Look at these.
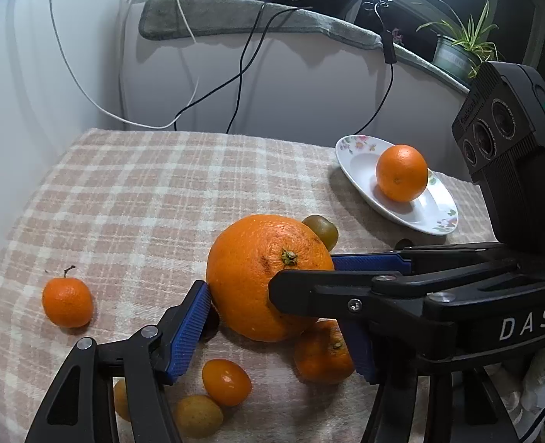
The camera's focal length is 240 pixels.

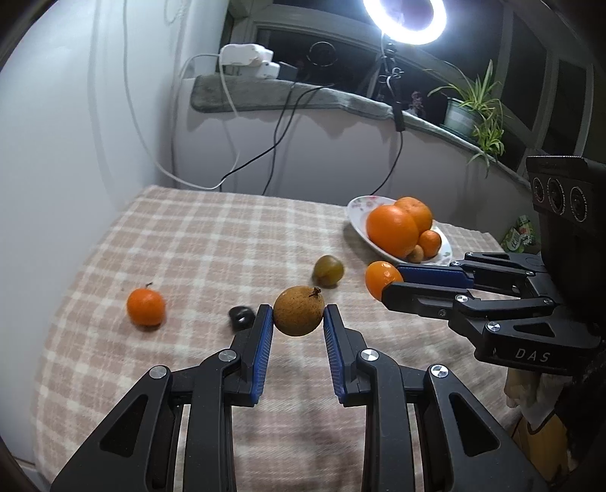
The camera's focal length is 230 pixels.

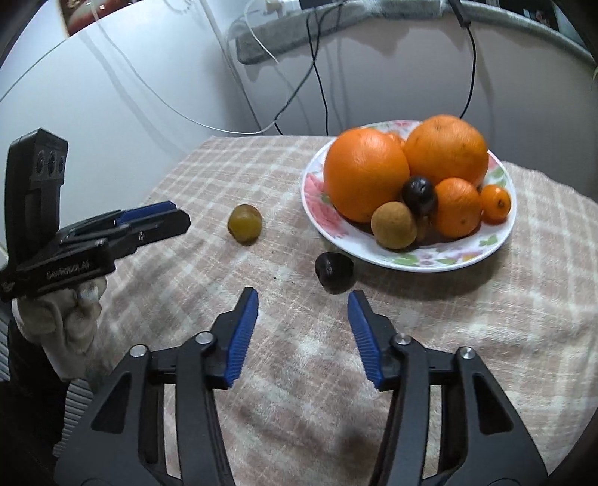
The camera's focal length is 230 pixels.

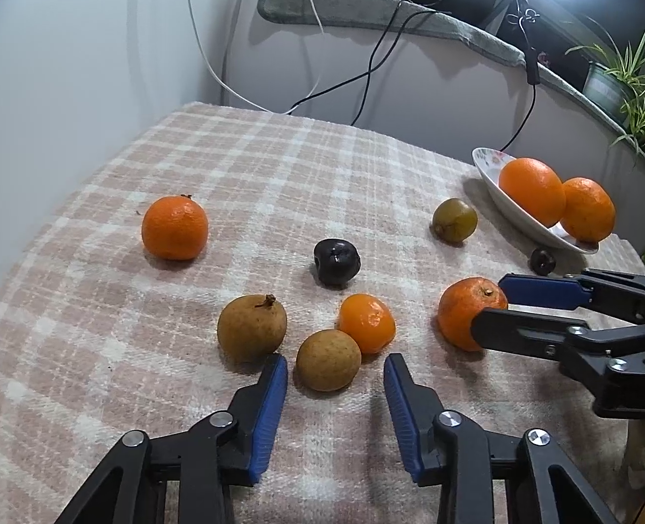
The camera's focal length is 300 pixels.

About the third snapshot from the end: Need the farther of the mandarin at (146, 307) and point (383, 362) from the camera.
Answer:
The mandarin at (146, 307).
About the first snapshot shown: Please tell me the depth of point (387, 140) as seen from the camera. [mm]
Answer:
493 millimeters.
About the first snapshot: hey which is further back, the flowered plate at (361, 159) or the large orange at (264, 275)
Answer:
The flowered plate.
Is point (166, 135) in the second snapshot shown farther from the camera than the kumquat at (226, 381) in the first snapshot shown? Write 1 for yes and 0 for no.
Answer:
1
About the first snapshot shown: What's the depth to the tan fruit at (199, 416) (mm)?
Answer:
82 millimeters.
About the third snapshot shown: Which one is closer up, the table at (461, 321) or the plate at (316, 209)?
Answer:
The table.
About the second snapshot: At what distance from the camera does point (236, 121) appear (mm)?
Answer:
424 millimeters.
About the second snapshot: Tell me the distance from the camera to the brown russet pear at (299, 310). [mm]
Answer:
111 millimeters.
